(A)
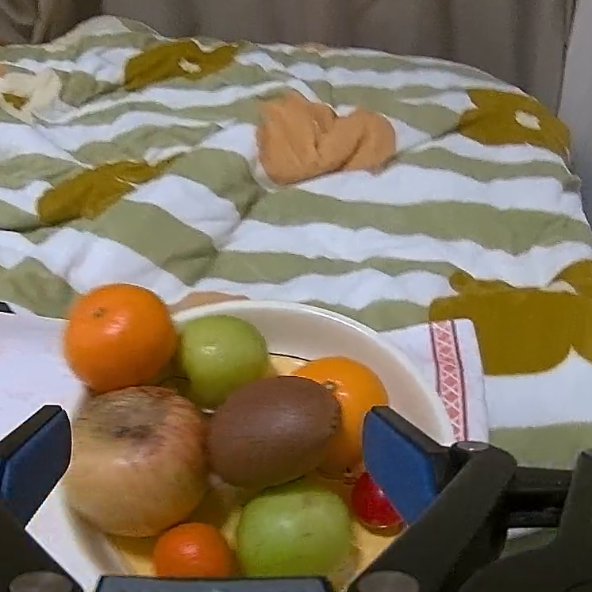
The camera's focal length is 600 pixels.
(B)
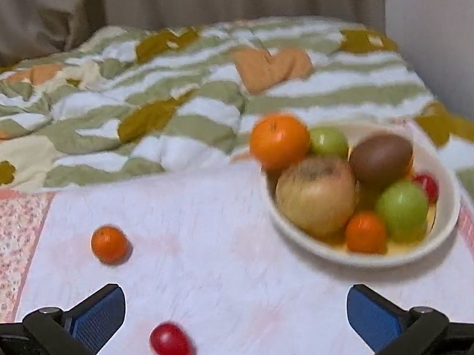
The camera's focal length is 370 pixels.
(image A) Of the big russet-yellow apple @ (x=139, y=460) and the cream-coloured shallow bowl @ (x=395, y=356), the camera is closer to the big russet-yellow apple.
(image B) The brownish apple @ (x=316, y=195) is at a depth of 29.6cm.
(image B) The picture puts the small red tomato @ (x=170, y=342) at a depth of 26.1cm.
